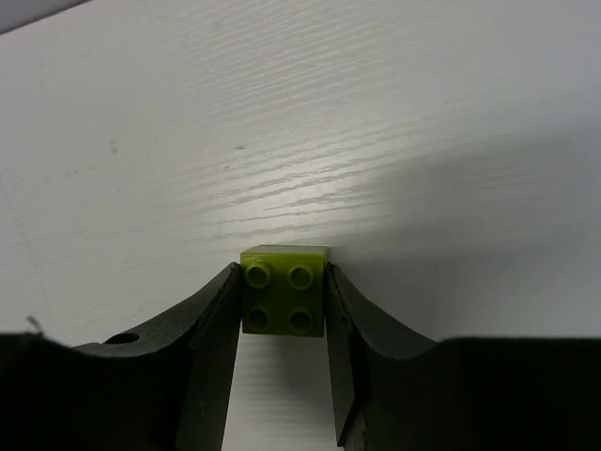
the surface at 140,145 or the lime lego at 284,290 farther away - The surface at 140,145.
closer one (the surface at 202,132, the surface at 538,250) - The surface at 538,250.
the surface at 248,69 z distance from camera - 15.1 cm.
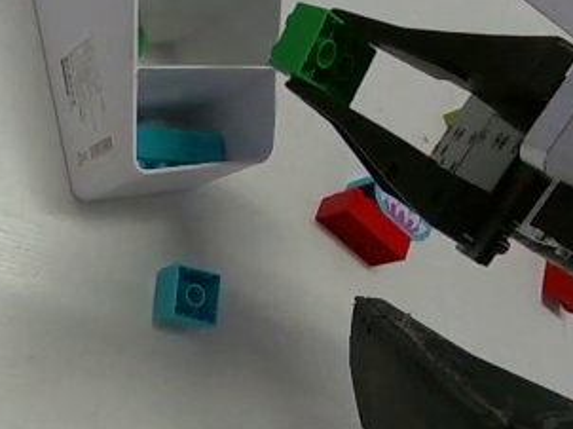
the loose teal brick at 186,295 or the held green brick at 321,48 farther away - The loose teal brick.
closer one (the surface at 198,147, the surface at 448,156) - The surface at 448,156.
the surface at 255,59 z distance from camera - 42.6 cm.
